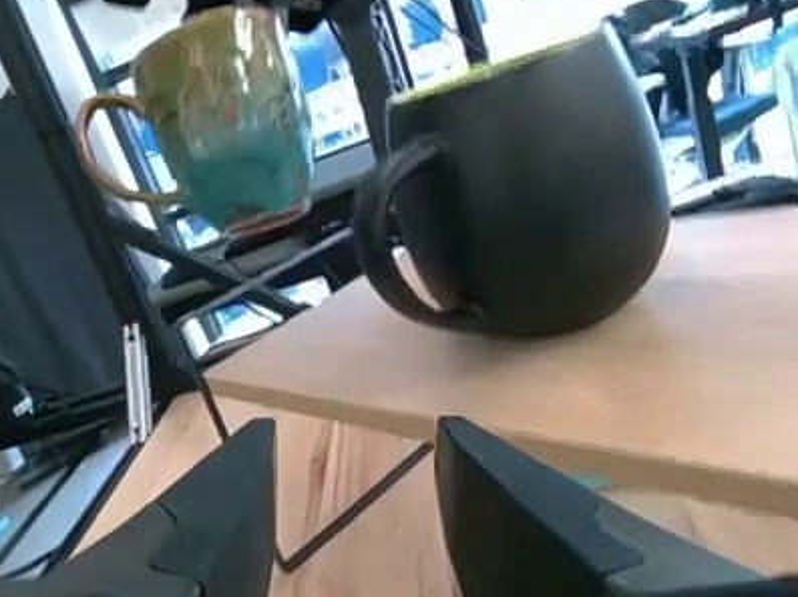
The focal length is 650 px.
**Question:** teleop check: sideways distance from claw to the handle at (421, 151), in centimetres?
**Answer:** 3.1 cm right

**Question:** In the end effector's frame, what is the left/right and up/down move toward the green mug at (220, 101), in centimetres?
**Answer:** 5.8 cm left / 4.8 cm up

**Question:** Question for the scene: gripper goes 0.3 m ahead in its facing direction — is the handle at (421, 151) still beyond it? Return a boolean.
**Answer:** False

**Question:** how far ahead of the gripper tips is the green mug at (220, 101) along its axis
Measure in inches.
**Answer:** 11.5 in

